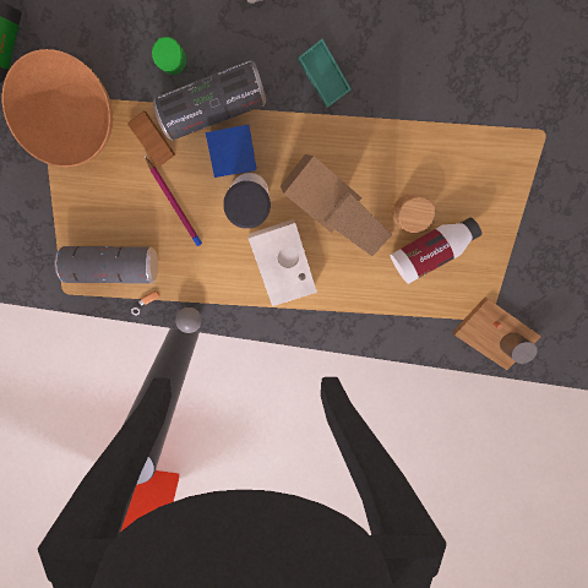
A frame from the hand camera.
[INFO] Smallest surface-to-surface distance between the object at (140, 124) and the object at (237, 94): 0.010 meters
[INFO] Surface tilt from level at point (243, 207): 0 deg
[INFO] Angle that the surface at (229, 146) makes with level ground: 0 deg
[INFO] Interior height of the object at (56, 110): 0.056 meters
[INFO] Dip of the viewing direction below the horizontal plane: 69 deg
